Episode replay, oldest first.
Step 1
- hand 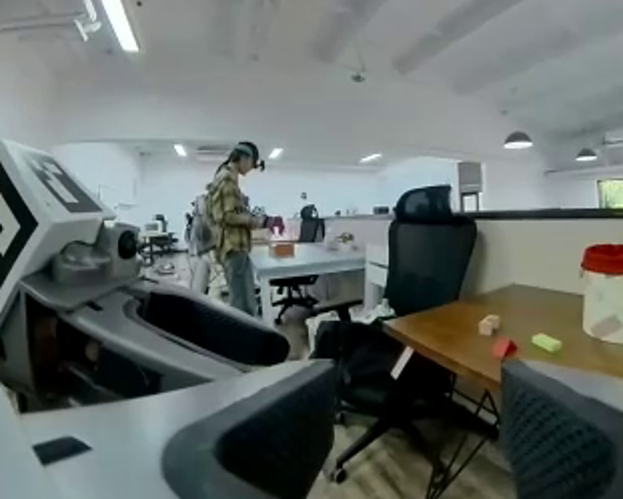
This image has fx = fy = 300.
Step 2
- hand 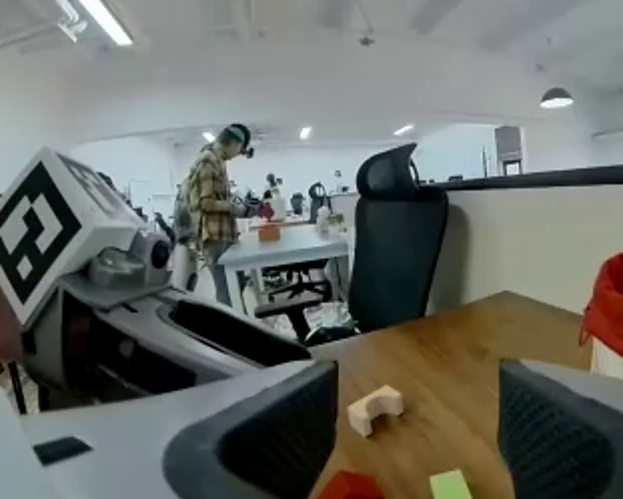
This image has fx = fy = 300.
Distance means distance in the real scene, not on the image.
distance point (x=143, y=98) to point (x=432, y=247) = 495.1 cm.
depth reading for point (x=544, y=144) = 401.3 cm.
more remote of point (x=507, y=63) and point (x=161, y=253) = Point (x=507, y=63).
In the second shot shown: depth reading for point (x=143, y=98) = 419.1 cm.
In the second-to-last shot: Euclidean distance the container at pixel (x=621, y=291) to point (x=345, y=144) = 465.2 cm.
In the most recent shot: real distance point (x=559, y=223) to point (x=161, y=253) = 62.1 cm.
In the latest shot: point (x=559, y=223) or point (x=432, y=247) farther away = Point (x=432, y=247).
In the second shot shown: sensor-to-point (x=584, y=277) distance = 41.0 cm.
